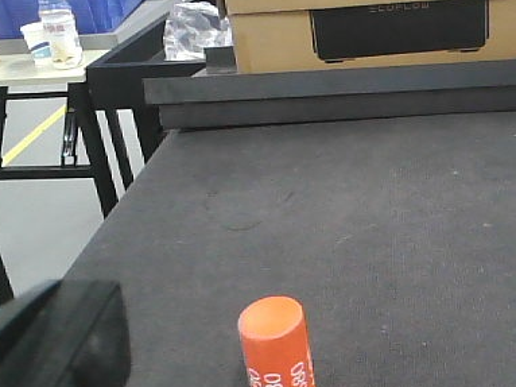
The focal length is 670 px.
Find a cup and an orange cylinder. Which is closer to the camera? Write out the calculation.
Cup: pixel (34, 33), depth ≈ 144.5 cm
Orange cylinder: pixel (274, 329), depth ≈ 44.9 cm
Depths: 44.9 < 144.5
Closer: orange cylinder
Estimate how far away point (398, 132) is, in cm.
89.9
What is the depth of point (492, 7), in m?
0.905
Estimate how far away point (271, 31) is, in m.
0.918
